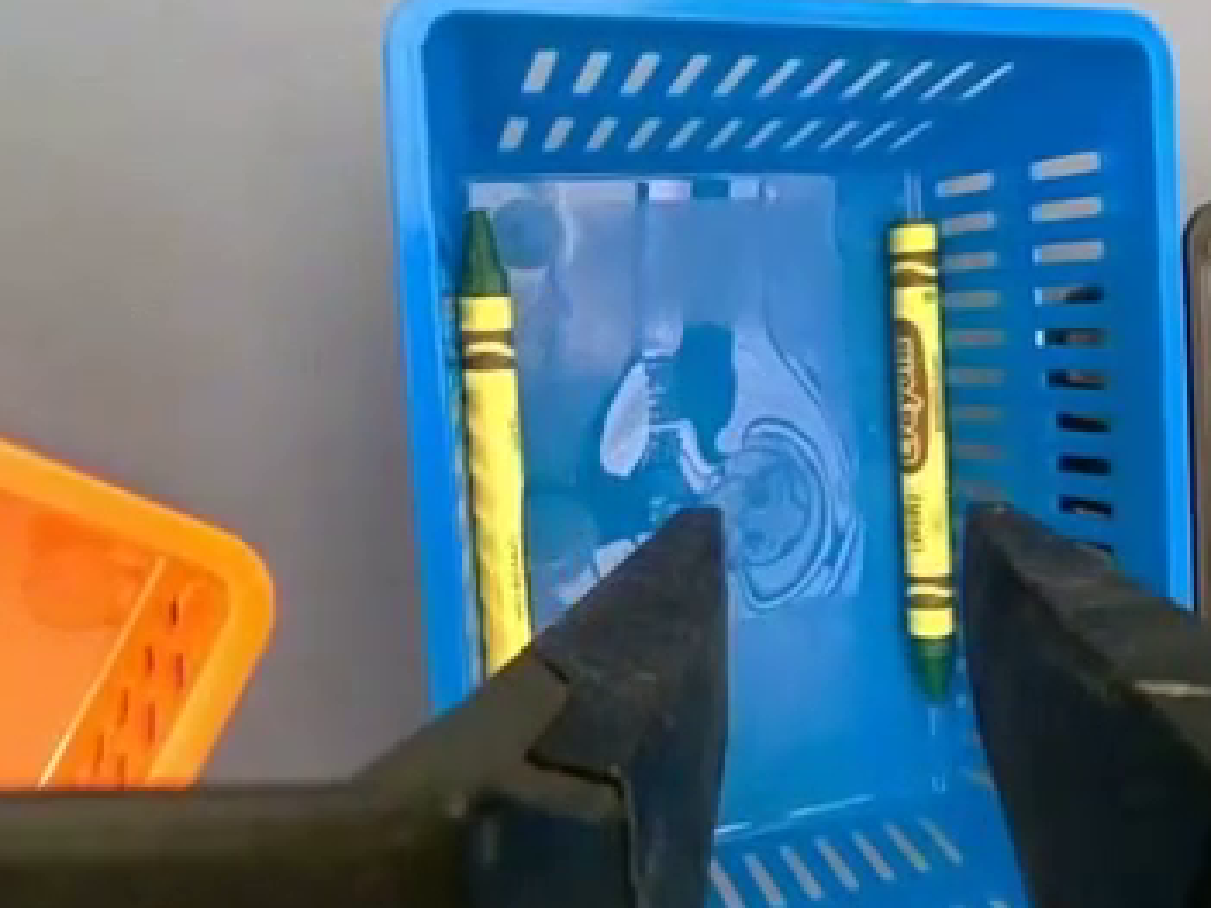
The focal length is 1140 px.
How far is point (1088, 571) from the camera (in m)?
0.089
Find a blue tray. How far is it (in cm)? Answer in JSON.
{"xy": [695, 136], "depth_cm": 18.6}
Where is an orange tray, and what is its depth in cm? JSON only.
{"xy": [5, 626], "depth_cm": 16.6}
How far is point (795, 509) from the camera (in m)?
0.210
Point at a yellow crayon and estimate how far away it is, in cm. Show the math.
Pixel: (919, 343)
Edges: (913, 226), (933, 698)
Span in the image = √((933 - 913)² + (698 - 226)²) = 472 px
True span ≈ 9.0 cm
Distance = focal length · true span / span in the image = 1140 · 9.0 / 472 = 21.7 cm
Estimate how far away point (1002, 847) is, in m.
0.207
